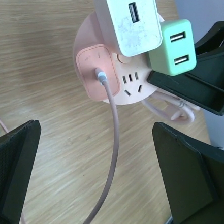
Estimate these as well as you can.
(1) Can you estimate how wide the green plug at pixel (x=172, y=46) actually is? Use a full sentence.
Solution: Width-wise, the green plug at pixel (x=172, y=46) comes in at 0.037 m.
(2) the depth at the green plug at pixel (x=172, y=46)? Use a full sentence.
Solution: The green plug at pixel (x=172, y=46) appears at a camera distance of 0.149 m.
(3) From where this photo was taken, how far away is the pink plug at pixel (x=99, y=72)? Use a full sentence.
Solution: The pink plug at pixel (x=99, y=72) sits 0.153 m from the camera.
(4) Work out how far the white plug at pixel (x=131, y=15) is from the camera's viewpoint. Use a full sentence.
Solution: Looking through the camera, the white plug at pixel (x=131, y=15) is about 0.128 m away.
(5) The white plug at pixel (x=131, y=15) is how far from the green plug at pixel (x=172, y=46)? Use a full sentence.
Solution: The real-world distance between the green plug at pixel (x=172, y=46) and the white plug at pixel (x=131, y=15) is approximately 0.043 m.
